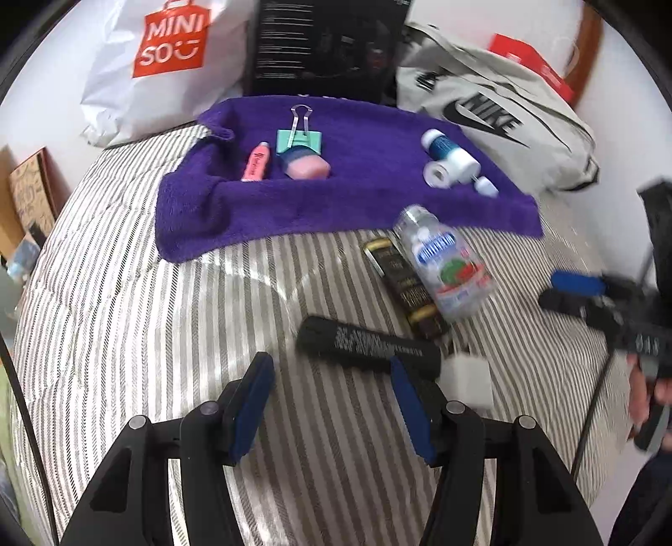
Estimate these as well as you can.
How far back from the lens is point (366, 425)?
115 mm
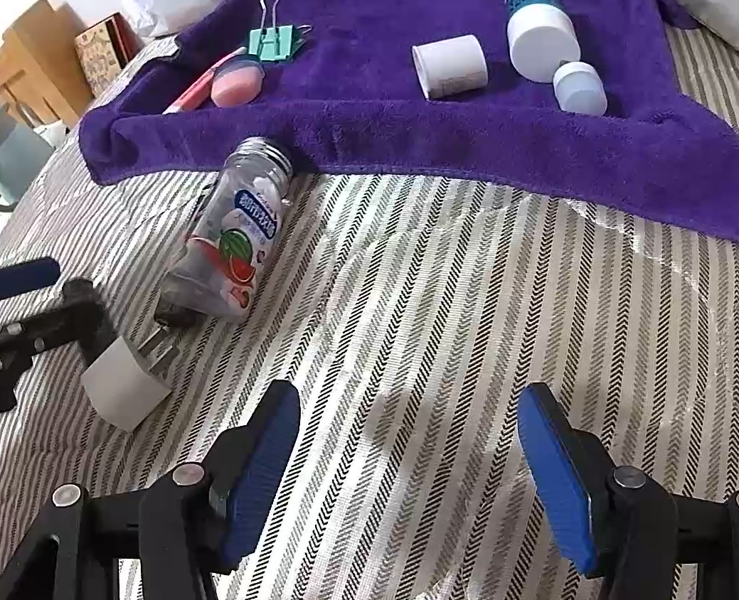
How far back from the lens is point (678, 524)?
60 mm
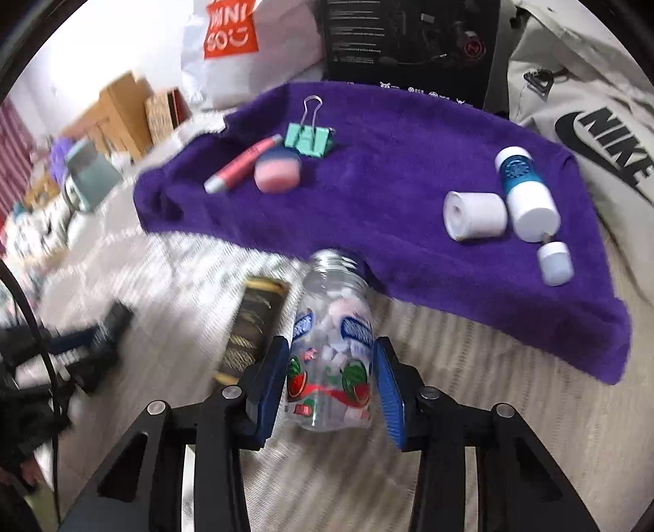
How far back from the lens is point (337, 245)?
121 mm
